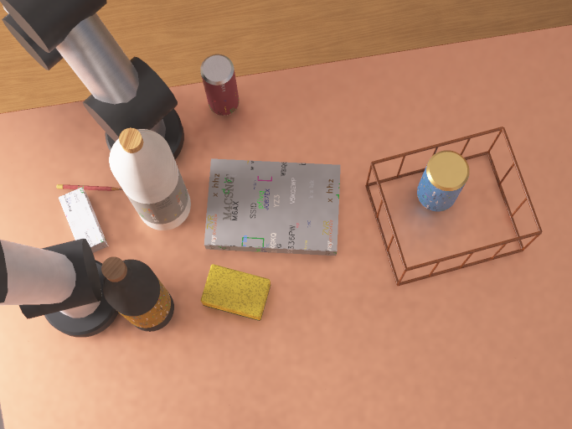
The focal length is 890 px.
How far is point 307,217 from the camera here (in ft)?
4.741

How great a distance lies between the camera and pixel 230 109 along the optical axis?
1.507m

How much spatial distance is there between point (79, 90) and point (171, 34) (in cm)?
26.7

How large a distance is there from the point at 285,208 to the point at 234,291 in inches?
6.24

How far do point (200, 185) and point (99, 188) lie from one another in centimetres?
16.8

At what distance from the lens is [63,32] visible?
1205mm

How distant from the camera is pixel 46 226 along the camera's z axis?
1.480m

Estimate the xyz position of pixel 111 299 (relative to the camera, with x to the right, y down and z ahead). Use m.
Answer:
(-0.242, 0.118, 1.239)

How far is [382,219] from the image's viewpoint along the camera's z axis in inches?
58.06

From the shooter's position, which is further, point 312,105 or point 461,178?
point 312,105

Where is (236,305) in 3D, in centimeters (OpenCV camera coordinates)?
(-7.8, 14.3, 140.2)

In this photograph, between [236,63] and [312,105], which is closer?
[312,105]

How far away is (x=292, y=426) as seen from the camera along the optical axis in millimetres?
1386

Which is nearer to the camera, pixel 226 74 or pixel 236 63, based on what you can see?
pixel 226 74

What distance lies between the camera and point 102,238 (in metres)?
1.438

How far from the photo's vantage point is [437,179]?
4.474ft

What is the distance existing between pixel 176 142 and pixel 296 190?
21.4 cm
